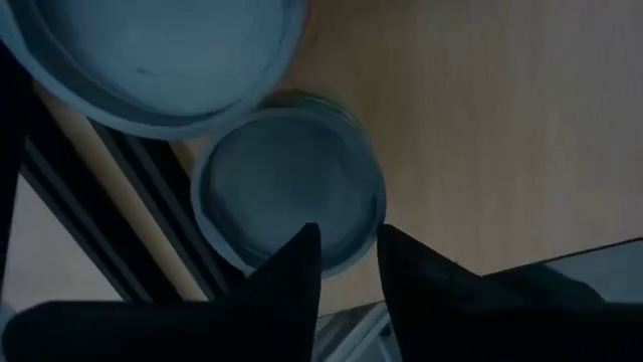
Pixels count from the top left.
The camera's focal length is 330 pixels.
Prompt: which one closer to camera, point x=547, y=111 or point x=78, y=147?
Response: point x=547, y=111

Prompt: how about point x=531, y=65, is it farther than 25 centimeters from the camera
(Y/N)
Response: N

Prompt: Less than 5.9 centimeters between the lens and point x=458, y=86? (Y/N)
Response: N

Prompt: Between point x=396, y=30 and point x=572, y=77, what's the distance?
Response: 6.9 centimeters

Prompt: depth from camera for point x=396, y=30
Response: 11.4 centimeters

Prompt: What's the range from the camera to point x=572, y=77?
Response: 12.0 centimeters

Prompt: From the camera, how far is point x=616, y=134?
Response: 13.0 centimeters

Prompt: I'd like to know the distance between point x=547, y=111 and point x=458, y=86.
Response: 3.7 centimeters

